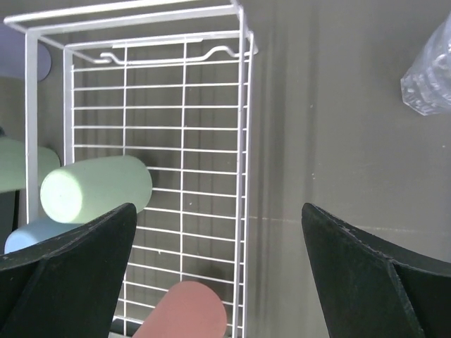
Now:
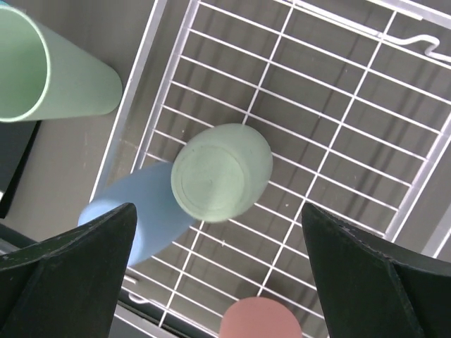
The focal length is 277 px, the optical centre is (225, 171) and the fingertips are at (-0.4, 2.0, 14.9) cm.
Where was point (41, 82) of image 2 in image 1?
out of view
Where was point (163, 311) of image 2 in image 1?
[123, 320]
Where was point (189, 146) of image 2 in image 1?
[44, 179]
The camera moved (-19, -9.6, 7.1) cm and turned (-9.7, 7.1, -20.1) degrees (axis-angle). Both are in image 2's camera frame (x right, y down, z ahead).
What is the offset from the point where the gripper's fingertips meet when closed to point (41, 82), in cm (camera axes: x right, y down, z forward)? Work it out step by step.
Match in image 1: out of view, so can't triangulate
Estimated depth ≈ 28.3 cm
Right of the camera ≈ -19.1 cm
Down from the camera ≈ -9.3 cm
From the fingertips = (right, down, depth) − fingertips = (-19.1, -9.3, 28.3) − (-0.4, 2.0, 14.9) = (-18.7, -11.3, 13.4) cm
Between the fingers? no
